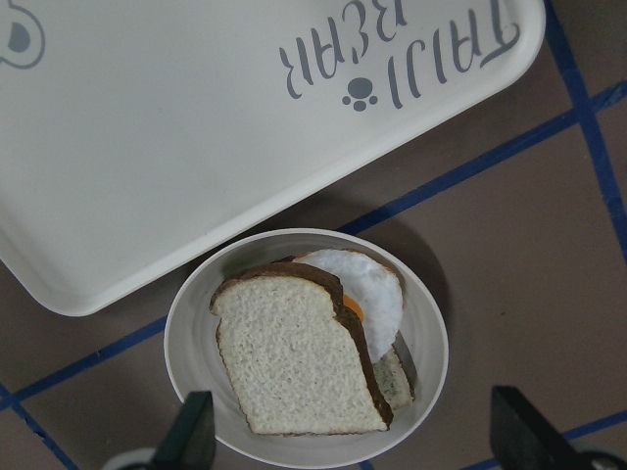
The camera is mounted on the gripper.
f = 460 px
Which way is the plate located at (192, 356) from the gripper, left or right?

Left

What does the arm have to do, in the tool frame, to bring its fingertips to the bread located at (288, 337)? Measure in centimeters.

3.0 cm to the left, 2.4 cm down and 13.5 cm forward

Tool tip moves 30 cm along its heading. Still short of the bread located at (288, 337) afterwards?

Nope

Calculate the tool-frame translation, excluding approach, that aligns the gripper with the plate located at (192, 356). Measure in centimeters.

10.4 cm to the left and 5.3 cm down

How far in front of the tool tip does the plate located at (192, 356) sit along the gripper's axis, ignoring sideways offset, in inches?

6.8 in

